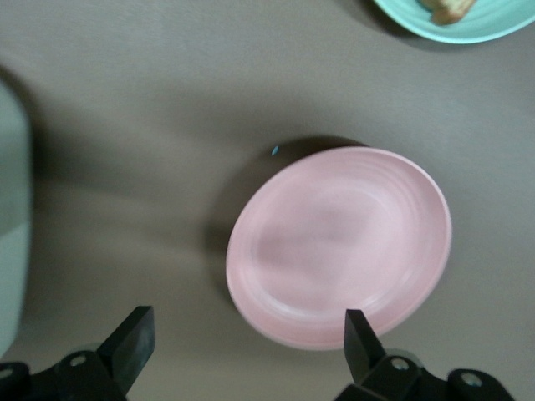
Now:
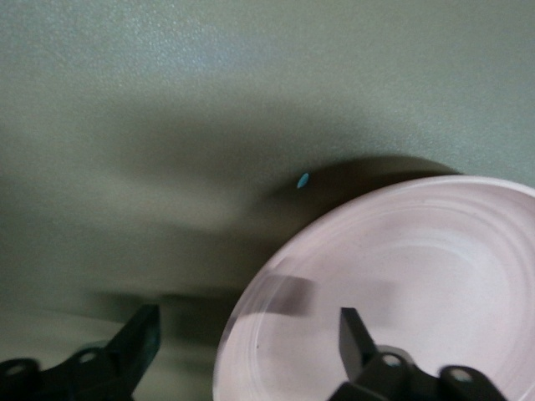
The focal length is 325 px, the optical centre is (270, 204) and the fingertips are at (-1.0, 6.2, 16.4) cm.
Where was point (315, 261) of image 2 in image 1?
[281, 198]
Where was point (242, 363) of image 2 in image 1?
[242, 259]
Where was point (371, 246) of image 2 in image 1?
[315, 189]
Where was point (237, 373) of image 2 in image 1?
[240, 267]
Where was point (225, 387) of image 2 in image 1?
[233, 276]
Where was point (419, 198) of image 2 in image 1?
[340, 160]
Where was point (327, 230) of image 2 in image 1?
[286, 178]
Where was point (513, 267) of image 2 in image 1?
[403, 202]
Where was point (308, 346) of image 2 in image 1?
[280, 251]
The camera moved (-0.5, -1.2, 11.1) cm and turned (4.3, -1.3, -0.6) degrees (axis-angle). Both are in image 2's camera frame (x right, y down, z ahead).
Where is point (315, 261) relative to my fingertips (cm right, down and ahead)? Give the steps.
In image 1: (281, 198)
Lens distortion: small
Without the rotation = (281, 198) rotated by (-4.3, 1.3, 0.6) degrees = (288, 223)
Disparity in y = 223 - 261 = -38 px
Pixels from centre = 223 - 204 = 19 px
Depth = (focal length * move down - pixels from centre * move ahead) / disparity = (325 * (-1.2) - 19 * 11.1) / (-38) = (-390 - 210.9) / (-38) = -600.9 / (-38) = 15.8 cm
Right of the camera = (x - centre x) * depth / focal length = (315 - 270) * 15.8 / 325 = 2.2 cm
Down from the camera = (y - centre y) * depth / focal length = (261 - 204) * 15.8 / 325 = 2.8 cm
From the fingertips = (right, down, depth) - fingertips = (2.2, 2.8, 15.8) - (-1.0, 6.2, 16.4) = (3.2, -3.4, -0.6) cm
Between the fingers? no
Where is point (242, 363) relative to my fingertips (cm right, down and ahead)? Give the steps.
In image 1: (242, 259)
Lens distortion: small
Without the rotation = (242, 259) rotated by (-4.3, 1.3, 0.6) degrees = (248, 284)
Disparity in y = 284 - 363 = -79 px
Pixels from centre = 284 - 204 = 80 px
Depth = (focal length * move down - pixels from centre * move ahead) / disparity = (325 * (-1.2) - 80 * 11.1) / (-79) = (-390 - 888) / (-79) = -1278 / (-79) = 16.2 cm
Right of the camera = (x - centre x) * depth / focal length = (242 - 270) * 16.2 / 325 = -1.4 cm
Down from the camera = (y - centre y) * depth / focal length = (363 - 204) * 16.2 / 325 = 7.9 cm
From the fingertips = (right, down, depth) - fingertips = (-1.4, 7.9, 16.2) - (-1.0, 6.2, 16.4) = (-0.4, 1.7, -0.2) cm
Between the fingers? maybe
